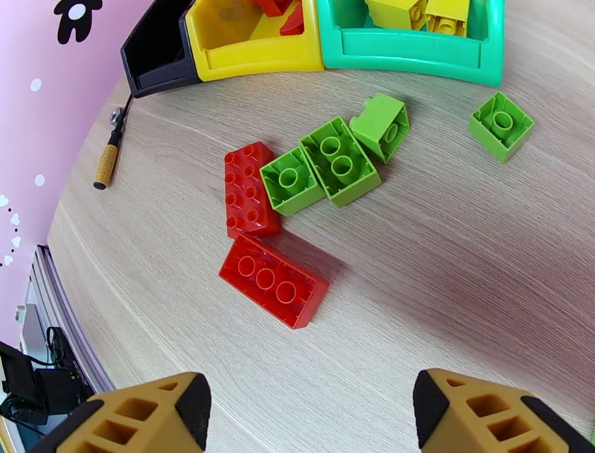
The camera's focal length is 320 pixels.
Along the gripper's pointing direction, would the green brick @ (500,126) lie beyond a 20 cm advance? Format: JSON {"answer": false}
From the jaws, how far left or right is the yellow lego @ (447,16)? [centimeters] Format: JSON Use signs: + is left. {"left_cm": -9.6}
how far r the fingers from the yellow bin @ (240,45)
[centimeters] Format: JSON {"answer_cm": 23.7}
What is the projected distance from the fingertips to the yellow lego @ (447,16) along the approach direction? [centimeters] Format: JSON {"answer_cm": 15.2}
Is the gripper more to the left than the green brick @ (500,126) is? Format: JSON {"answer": true}
